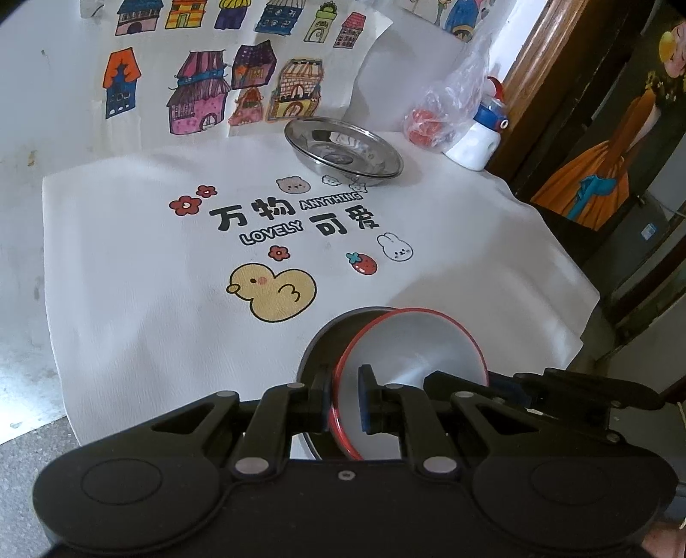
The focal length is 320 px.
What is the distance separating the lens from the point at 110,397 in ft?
0.504

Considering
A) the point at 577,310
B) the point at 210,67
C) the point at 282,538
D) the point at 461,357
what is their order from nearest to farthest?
1. the point at 282,538
2. the point at 461,357
3. the point at 210,67
4. the point at 577,310

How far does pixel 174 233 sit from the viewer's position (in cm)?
24.7

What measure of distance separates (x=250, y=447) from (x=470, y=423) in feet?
0.180

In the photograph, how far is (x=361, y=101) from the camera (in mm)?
464

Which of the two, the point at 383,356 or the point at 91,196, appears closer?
the point at 383,356

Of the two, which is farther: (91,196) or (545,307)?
(545,307)

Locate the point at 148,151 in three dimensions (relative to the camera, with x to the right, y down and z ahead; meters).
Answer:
(-0.232, -0.169, 0.298)

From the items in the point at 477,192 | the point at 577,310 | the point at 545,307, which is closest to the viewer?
the point at 545,307

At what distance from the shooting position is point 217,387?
0.187 metres

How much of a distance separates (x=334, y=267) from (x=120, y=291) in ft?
0.603

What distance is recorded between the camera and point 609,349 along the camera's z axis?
1.586m

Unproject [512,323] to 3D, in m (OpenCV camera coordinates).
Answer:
(0.189, 0.032, 0.326)

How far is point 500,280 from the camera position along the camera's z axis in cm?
36.9

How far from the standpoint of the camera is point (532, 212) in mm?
554

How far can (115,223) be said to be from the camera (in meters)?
0.228

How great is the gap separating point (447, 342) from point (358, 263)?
0.482 feet

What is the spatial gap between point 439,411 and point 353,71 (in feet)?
1.601

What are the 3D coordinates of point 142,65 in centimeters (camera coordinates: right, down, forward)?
(-21.3, -24.0, 21.8)

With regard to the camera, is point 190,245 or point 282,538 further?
point 190,245

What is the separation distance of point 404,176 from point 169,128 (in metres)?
0.335

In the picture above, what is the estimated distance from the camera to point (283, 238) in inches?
11.31

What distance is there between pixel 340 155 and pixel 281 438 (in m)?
0.405
